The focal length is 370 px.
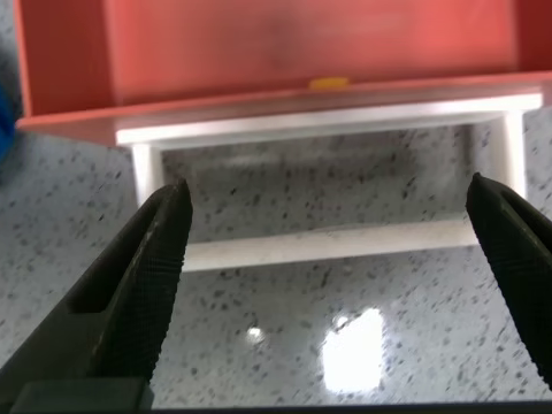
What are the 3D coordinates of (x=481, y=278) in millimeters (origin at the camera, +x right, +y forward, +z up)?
(98, 171, -34)

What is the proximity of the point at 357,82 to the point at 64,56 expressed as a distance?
4.70 inches

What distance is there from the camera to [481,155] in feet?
0.56

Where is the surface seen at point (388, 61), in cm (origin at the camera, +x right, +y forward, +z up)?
(5.3, 17.2, 6.9)

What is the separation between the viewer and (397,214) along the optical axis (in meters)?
0.17

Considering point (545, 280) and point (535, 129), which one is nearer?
point (545, 280)

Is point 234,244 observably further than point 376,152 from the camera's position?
No

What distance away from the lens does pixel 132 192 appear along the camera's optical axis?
0.584 feet

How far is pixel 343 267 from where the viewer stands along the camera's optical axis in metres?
0.17

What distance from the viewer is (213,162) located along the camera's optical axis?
17.6 cm

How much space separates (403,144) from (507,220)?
0.283 ft

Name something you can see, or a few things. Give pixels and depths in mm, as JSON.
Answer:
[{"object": "white loop handle", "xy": [330, 183], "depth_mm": 174}]

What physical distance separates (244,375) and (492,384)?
119 millimetres

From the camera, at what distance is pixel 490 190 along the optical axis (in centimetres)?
10.3

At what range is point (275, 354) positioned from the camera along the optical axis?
0.578 ft

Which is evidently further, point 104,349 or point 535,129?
point 535,129

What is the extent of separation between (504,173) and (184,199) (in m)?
0.12

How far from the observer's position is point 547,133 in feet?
0.56
